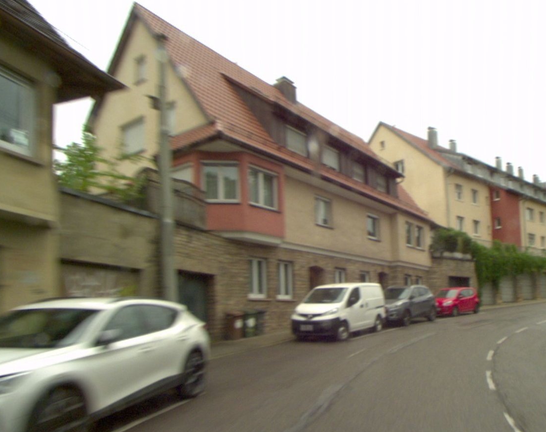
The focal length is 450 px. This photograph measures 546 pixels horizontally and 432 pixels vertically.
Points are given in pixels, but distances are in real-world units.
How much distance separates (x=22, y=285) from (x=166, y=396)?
13.7 ft

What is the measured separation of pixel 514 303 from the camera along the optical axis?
97.7 feet

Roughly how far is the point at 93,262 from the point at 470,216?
34.5 m

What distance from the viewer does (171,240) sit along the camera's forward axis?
1247 centimetres

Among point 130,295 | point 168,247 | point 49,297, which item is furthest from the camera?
point 168,247

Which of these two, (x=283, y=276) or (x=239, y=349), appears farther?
(x=283, y=276)

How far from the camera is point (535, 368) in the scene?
8.21 metres

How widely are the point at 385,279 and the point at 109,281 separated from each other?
1633cm

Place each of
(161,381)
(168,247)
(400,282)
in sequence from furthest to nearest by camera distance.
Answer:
(400,282)
(168,247)
(161,381)

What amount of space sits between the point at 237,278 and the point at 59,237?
21.8 feet

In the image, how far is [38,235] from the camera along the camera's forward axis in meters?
9.01

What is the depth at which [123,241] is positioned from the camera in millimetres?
11503

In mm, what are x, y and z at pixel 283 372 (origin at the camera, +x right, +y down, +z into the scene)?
(229, 3245, 9037)

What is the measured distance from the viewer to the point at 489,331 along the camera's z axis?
14834 millimetres

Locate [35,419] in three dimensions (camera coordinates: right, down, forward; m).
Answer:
(-2.02, 1.76, 3.97)

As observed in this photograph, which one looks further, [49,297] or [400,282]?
[400,282]

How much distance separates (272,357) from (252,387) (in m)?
3.50

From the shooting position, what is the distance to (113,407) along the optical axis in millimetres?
4878

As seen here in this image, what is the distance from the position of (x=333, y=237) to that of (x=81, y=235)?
38.8ft

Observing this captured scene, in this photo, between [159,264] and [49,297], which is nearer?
[49,297]

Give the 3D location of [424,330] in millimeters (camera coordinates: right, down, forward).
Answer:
(5905, 4365, 16353)

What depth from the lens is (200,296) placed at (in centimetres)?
1443

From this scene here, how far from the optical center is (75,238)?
1037 cm
